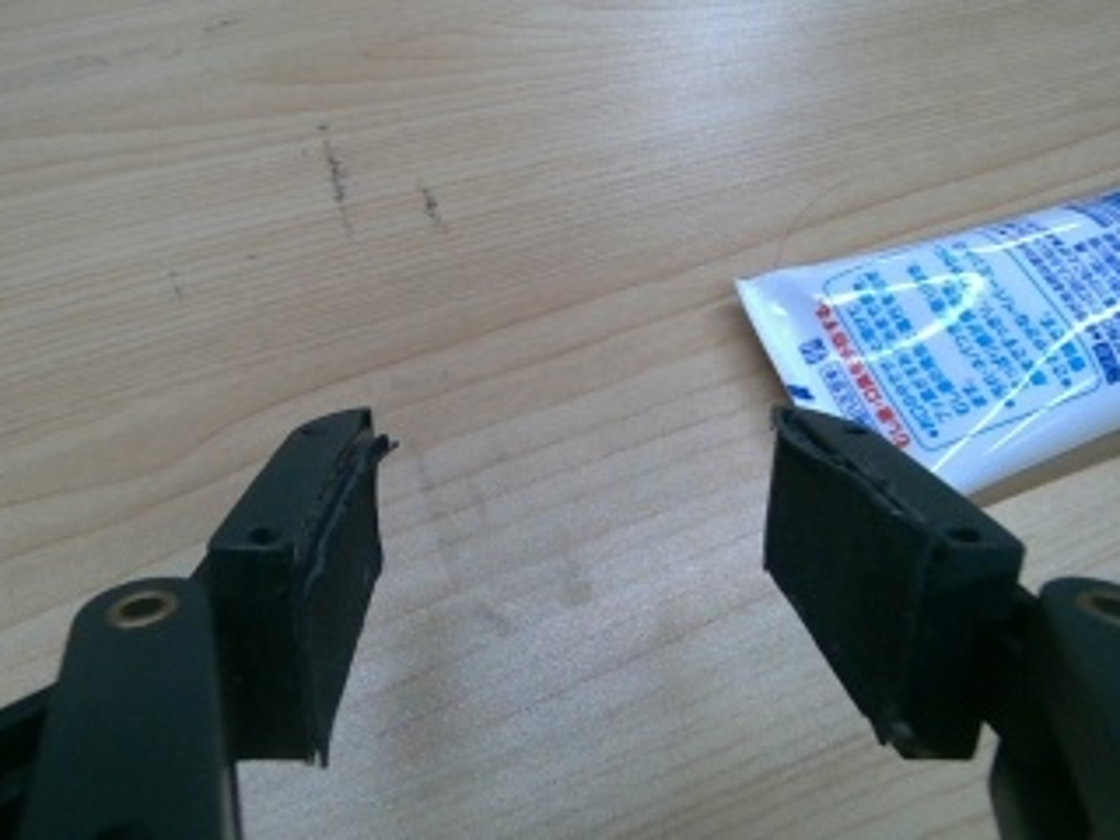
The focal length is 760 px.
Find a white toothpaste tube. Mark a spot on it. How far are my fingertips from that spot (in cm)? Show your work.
Where the fingertips would meet: at (558, 470), depth ≈ 11.4 cm
White toothpaste tube: at (1002, 341), depth ≈ 14.3 cm
Forward = object depth - fingertip depth = 14.3 - 11.4 = 2.9 cm
Right of the fingertips ≈ 8.7 cm
Down from the fingertips ≈ -2.2 cm
Distance = sqrt(forward^2 + right^2 + down^2) = sqrt(2.9^2 + 8.7^2 + (-2.2)^2) = 9.4 cm
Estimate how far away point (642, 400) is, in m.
0.161
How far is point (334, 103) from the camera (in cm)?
21.0
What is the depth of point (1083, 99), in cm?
20.1
